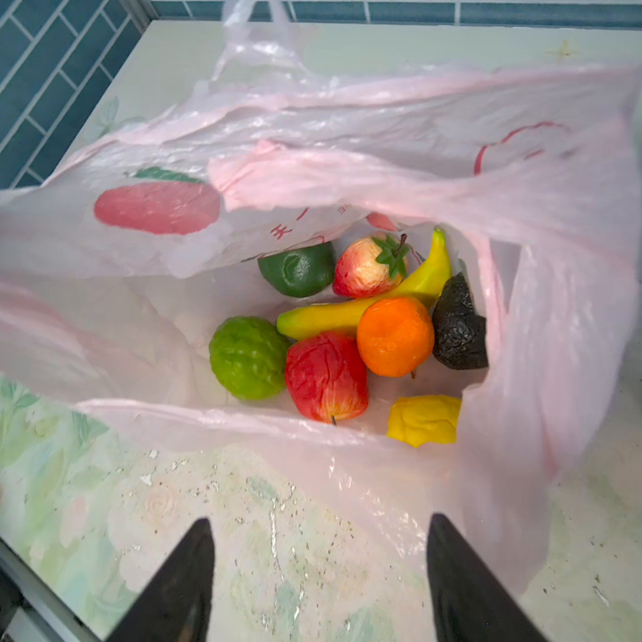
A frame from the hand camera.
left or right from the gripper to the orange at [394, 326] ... Right
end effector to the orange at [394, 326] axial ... 17.8 cm
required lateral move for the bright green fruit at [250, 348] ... Left
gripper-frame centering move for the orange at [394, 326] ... 5.9 cm right, 4.4 cm down
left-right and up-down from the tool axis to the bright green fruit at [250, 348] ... 4.9 cm left, 7.6 cm down
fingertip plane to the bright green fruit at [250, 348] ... 20.2 cm
